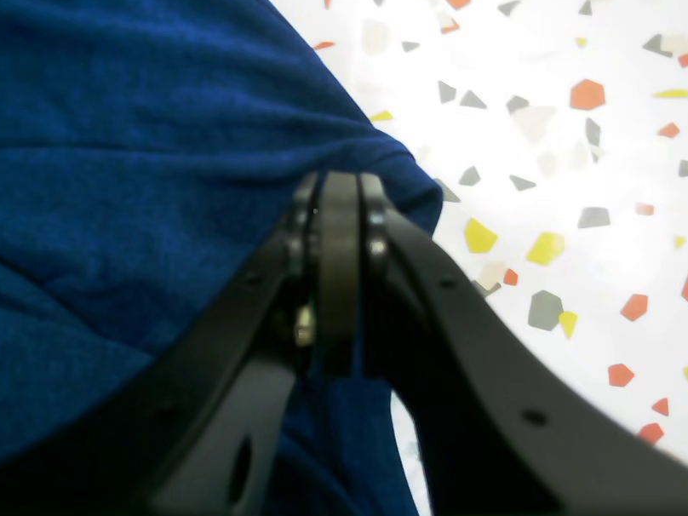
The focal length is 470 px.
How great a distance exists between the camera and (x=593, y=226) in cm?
17.1

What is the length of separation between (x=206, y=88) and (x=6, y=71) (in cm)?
6.5

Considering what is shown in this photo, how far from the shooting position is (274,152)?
0.151 meters

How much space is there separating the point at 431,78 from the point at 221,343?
0.451 feet

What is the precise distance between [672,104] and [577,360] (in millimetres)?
102

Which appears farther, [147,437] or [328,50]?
[328,50]

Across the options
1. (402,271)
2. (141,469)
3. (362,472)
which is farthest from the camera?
(362,472)

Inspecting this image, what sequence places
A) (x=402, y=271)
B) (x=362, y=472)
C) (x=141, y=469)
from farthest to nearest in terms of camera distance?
(x=362, y=472)
(x=402, y=271)
(x=141, y=469)

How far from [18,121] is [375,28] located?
125mm

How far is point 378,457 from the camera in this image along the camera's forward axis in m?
0.144

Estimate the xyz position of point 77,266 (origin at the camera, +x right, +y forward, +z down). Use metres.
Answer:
(-0.082, 0.144, 0.002)

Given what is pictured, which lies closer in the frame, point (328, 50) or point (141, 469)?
point (141, 469)

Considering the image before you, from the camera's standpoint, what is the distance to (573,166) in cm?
17.1

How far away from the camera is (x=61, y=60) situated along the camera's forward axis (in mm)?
150

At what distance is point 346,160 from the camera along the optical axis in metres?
0.152

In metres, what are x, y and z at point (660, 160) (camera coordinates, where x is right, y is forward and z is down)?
(0.118, 0.172, -0.036)

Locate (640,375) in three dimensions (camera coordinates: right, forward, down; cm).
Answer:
(10.8, 17.0, 4.3)

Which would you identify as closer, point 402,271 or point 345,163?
point 402,271

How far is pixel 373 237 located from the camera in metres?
0.095

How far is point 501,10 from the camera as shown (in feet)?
0.564

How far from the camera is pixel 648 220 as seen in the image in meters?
0.171

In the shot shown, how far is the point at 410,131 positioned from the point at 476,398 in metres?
0.127

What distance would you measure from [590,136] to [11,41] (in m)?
0.202
